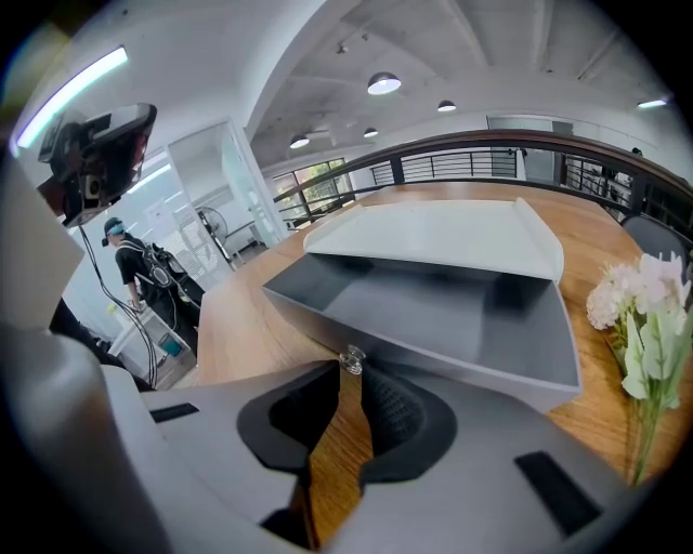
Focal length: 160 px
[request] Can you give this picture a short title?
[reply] Gripper at an open grey box
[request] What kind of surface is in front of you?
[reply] A wooden tabletop
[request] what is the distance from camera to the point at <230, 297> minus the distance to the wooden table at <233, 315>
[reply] Approximately 2.6 inches
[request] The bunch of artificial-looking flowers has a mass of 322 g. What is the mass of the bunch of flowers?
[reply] 322 g
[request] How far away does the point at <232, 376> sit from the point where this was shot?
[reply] Approximately 6.2 inches
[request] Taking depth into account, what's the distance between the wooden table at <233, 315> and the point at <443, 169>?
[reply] Approximately 297.8 inches
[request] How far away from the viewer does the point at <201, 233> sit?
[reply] Approximately 72.2 inches
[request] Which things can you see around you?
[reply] I can see an open grey box with a white top, a bunch of pale flowers, a person in a cap wearing a backpack, a fan, a railing and hanging lamps.
